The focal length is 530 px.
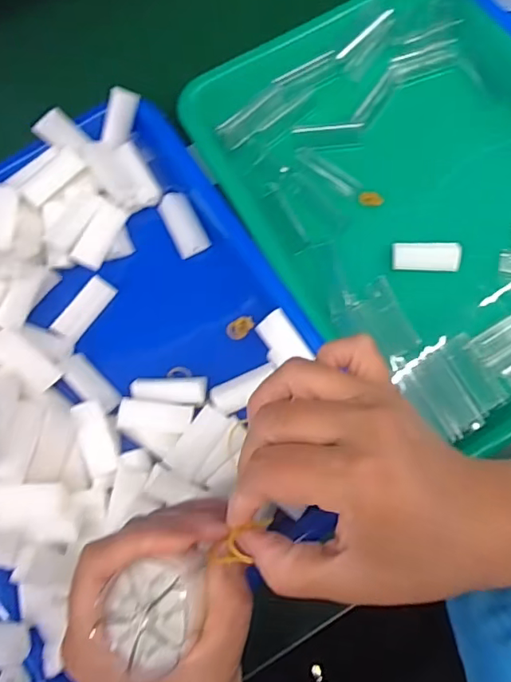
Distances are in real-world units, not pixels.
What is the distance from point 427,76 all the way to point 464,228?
0.125m

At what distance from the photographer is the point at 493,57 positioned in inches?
14.61

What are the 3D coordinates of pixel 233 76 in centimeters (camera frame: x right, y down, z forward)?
(-1.6, -20.4, 39.2)

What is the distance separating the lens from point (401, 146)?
391 mm

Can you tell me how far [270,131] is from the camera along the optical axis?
0.390 m

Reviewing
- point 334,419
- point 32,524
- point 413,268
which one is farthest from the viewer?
point 413,268

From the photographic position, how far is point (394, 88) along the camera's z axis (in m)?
0.392

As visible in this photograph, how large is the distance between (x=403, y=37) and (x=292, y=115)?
10.8 centimetres

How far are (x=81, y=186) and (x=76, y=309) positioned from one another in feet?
0.287

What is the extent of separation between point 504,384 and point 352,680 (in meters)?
0.205

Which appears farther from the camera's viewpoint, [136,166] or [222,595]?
[136,166]

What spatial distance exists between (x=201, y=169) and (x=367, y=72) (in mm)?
154

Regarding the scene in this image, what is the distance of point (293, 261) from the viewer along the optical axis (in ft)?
1.193

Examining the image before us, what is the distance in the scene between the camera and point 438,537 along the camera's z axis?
0.660 feet

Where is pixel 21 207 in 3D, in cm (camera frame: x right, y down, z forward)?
(-15.9, -9.3, 37.4)

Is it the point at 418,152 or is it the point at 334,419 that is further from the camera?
the point at 418,152

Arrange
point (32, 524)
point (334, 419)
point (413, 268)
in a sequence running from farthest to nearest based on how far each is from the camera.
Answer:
1. point (413, 268)
2. point (32, 524)
3. point (334, 419)

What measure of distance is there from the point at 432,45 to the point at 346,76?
0.071 meters

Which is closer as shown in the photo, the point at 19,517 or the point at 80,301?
the point at 19,517

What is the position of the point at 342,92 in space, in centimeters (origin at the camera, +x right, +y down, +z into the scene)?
(6.8, -19.6, 39.4)

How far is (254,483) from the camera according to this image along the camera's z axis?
0.703 ft

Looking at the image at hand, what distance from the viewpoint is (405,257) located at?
0.365 metres

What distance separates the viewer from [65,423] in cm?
34.1
